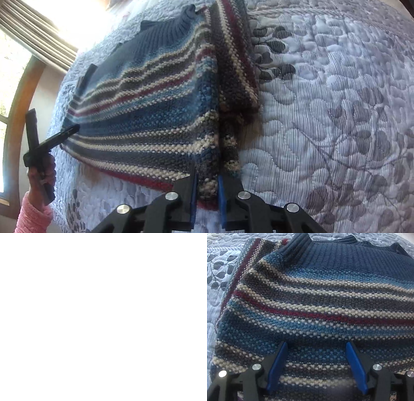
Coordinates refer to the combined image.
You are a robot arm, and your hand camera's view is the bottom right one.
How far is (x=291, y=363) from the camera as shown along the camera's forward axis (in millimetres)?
113

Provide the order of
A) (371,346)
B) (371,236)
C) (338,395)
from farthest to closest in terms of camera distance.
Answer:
(371,236) > (371,346) > (338,395)

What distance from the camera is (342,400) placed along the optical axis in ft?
0.301

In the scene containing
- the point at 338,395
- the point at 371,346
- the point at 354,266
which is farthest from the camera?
the point at 354,266

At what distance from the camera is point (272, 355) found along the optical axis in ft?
0.305

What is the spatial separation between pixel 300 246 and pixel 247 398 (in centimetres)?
19.5

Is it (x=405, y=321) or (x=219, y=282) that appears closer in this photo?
(x=405, y=321)

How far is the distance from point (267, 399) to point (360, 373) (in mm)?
87

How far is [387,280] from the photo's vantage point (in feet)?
0.458

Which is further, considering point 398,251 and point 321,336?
point 398,251

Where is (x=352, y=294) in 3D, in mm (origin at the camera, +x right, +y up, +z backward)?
(49, 27, -137)

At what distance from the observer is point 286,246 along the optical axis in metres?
0.158

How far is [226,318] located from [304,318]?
0.278 feet

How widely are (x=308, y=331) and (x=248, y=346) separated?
0.211 feet

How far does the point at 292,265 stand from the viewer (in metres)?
0.161

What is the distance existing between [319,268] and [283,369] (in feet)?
0.436

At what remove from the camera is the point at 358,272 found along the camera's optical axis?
5.92 inches

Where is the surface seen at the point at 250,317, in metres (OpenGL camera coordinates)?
(-0.066, -0.001, -0.122)

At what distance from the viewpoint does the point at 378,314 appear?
0.405 ft

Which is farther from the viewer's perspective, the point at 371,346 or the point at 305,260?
the point at 305,260

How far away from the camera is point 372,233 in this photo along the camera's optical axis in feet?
0.802

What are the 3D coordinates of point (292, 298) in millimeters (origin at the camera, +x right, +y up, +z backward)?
(-21, 21, -140)

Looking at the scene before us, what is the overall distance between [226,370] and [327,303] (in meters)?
0.119
